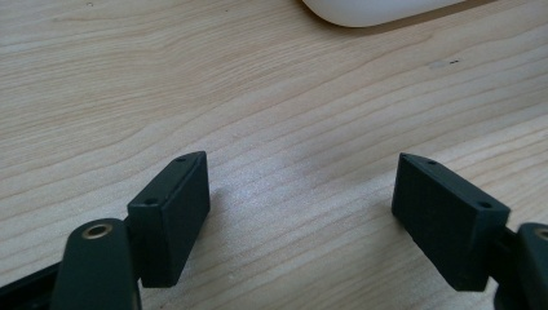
Input: Depth of the spot at (224, 212) from the viewer? Answer in mm. Answer in a sentence.
Output: That's 106 mm.
Input: which is deeper the spot at (221, 165) or the spot at (401, 180)
Answer in a sentence.
Output: The spot at (221, 165) is more distant.
Input: distance between the spot at (162, 84) and the spot at (419, 196)? Answer in mm. Tell me briefly.
Output: About 120 mm.
Input: What depth does the camera see the spot at (128, 118) at? Answer in mm. Tell me briefly.
Output: About 126 mm.
Input: Which object, the spot at (279, 249) or the spot at (419, 196), has more distance to the camera? Answer in a sentence.
Output: The spot at (279, 249) is deeper.
Input: How distant is the spot at (401, 180) from the spot at (128, 118)? Answer in mm. Tell me briefly.
Output: roughly 115 mm
Input: Tell me the distance from the viewpoint to the spot at (162, 84). Answer in mm. Answer in a sentence.
Output: It's 136 mm away.
Input: How far would I have to move to get from the spot at (279, 249) to the spot at (224, 212) in a straight line? Answer in mm. Tell me briefly.
Output: Straight line: 25 mm.
